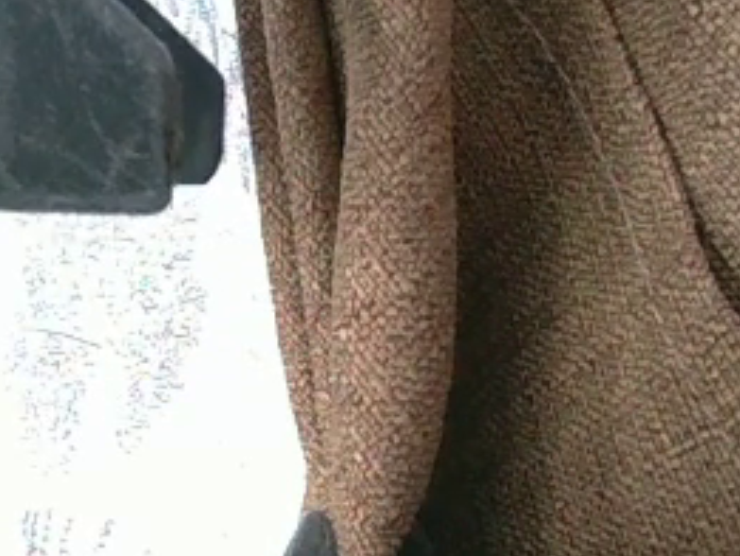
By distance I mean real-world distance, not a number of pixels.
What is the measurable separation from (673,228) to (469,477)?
0.039 metres

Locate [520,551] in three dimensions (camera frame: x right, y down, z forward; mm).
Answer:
(17, 31, 125)

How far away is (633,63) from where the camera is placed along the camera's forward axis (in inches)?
4.81

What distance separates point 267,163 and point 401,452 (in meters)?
0.046

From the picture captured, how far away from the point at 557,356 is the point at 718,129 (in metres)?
0.029

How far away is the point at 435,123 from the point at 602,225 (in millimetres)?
21

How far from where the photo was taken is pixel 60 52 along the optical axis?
8.2cm

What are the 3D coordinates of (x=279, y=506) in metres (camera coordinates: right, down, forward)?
(-0.015, 0.037, 0.180)

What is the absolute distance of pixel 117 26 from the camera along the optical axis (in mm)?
84

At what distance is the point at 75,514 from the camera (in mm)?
244

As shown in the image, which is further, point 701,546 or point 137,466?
point 137,466

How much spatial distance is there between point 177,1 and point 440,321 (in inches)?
5.21

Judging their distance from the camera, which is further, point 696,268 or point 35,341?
point 35,341

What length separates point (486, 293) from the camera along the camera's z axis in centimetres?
13.3

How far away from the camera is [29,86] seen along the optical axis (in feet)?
0.266

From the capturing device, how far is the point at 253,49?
0.468 ft

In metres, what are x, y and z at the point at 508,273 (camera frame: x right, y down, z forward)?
(0.016, 0.000, 0.130)

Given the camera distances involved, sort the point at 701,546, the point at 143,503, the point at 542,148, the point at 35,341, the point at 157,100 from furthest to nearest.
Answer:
the point at 35,341 > the point at 143,503 > the point at 542,148 > the point at 701,546 > the point at 157,100

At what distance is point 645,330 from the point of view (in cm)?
11.6

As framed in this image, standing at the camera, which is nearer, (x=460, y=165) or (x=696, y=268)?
(x=696, y=268)

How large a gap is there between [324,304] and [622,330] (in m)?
0.033

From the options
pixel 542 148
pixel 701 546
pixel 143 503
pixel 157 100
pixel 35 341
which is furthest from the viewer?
pixel 35 341

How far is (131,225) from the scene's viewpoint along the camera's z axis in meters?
0.233
